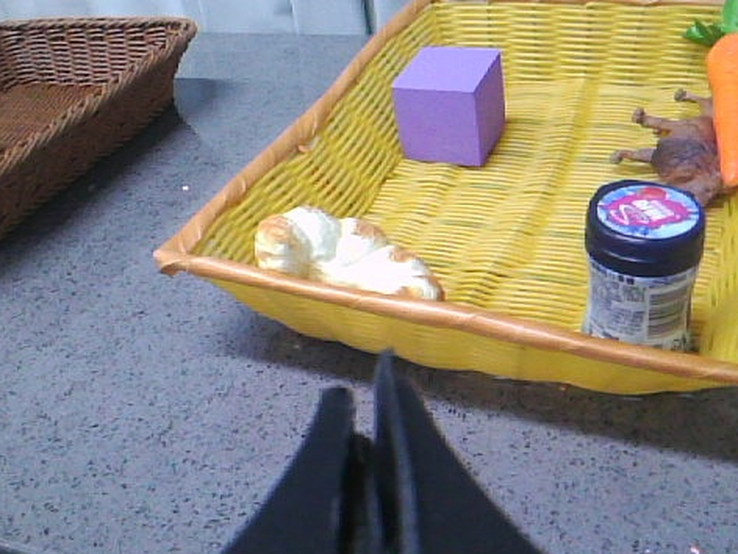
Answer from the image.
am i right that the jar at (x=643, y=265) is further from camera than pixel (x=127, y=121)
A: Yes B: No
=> B
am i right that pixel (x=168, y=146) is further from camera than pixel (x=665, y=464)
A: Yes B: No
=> A
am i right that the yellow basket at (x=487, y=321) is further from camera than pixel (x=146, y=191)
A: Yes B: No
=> B
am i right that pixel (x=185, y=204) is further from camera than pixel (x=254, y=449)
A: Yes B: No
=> A
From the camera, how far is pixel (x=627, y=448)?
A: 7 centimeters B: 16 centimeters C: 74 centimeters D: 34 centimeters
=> D
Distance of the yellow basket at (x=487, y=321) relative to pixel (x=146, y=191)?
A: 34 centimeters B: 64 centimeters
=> A
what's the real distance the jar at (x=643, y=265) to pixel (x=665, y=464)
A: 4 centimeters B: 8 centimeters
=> B
